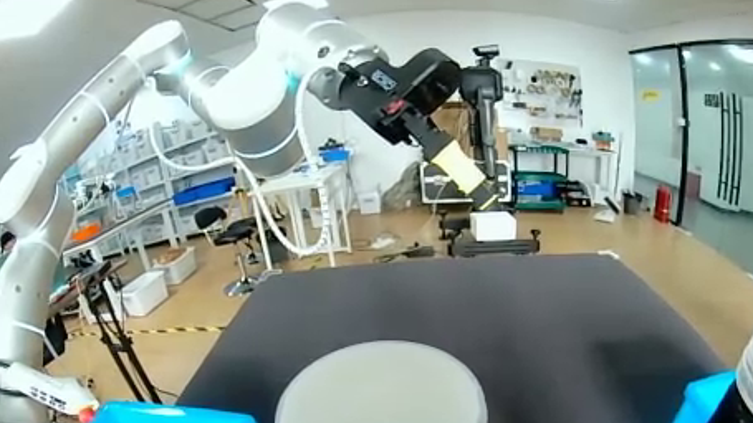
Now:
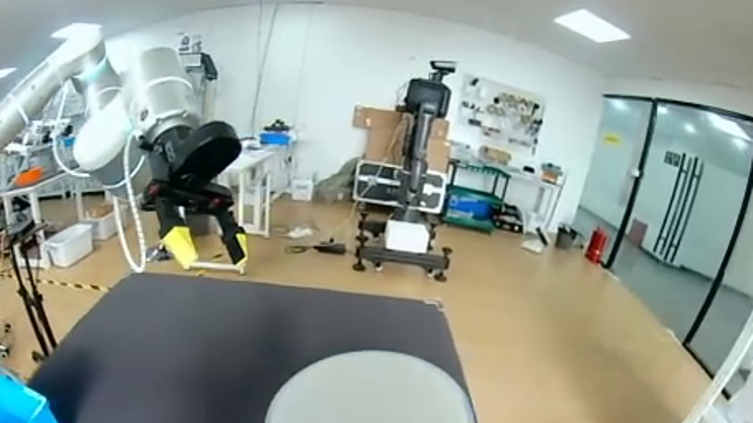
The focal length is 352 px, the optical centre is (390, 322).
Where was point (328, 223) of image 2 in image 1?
[407, 230]
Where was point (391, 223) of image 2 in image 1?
[475, 216]
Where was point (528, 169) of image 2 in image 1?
[581, 141]
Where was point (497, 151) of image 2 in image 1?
[547, 129]
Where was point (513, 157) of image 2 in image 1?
[564, 133]
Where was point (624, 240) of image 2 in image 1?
[686, 193]
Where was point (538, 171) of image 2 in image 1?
[590, 141]
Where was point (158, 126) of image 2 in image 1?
[350, 59]
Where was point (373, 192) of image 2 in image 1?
[445, 191]
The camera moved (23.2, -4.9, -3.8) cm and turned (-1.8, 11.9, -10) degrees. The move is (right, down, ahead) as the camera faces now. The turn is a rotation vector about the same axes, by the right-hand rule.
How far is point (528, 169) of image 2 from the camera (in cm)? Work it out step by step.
Same point in image 1: (581, 141)
Lens distortion: too large to triangulate
Depth by eye ≈ 389.8 cm
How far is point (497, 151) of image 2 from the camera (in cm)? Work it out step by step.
Same point in image 1: (547, 129)
Lens distortion: too large to triangulate
Depth by eye ≈ 375.7 cm
